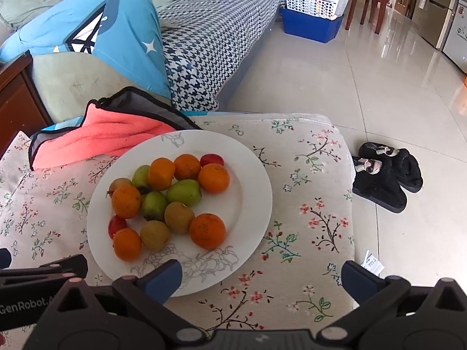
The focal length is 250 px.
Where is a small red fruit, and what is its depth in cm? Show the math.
Pixel: (210, 158)
Opposite edges: (199, 160), (222, 159)
Apparent size = √((222 − 199)² + (160 − 159)²) = 23 px
Actual size ≈ 2.6 cm
Distance = focal length × actual size / apparent size = 250 × 2.6 / 23 = 28.3 cm
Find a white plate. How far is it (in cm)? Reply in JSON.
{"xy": [243, 206], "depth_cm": 24.5}
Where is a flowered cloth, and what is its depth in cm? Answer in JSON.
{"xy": [289, 285], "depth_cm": 21.2}
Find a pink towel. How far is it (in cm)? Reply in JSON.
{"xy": [105, 132], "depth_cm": 29.1}
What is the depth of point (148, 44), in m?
0.283
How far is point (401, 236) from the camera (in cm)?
59.5
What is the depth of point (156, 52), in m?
0.304
